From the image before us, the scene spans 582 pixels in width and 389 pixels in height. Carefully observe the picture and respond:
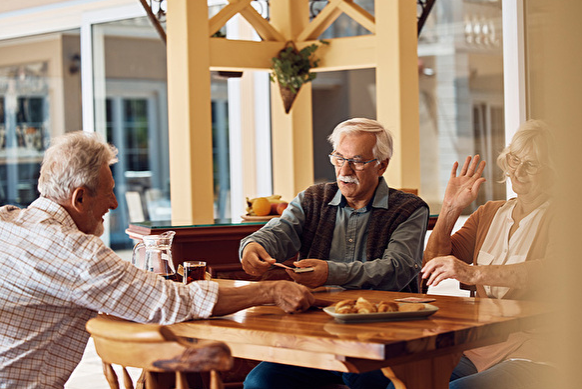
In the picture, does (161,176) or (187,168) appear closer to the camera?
(187,168)

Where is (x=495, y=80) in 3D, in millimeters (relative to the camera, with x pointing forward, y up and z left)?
(6043, 947, -1702)

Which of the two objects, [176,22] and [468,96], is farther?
[468,96]

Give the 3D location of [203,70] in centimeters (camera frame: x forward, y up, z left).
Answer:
(462, 79, 56)

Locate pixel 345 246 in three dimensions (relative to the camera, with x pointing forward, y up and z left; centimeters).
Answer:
(275, -20, -21)

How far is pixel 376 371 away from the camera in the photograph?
7.56 feet

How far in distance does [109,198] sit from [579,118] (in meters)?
1.70

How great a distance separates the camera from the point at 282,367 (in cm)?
237

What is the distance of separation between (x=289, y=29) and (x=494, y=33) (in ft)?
6.37

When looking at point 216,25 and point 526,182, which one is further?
point 216,25

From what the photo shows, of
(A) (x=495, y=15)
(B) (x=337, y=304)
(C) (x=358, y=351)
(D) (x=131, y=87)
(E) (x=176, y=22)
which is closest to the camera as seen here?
(C) (x=358, y=351)

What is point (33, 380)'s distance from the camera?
5.94 feet

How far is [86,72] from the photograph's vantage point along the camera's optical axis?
7689 mm

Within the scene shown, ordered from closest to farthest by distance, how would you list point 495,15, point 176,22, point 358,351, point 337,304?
point 358,351, point 337,304, point 176,22, point 495,15

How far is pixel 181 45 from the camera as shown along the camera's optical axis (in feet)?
15.0

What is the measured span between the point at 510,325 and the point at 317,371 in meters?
0.82

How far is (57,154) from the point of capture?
1.92 metres

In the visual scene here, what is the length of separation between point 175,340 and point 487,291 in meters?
1.42

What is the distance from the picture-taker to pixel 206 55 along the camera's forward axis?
15.2 ft

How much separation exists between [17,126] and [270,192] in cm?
355

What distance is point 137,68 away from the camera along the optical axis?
27.0 feet

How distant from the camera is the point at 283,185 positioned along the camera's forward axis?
5.78m

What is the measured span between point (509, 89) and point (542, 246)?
320 centimetres
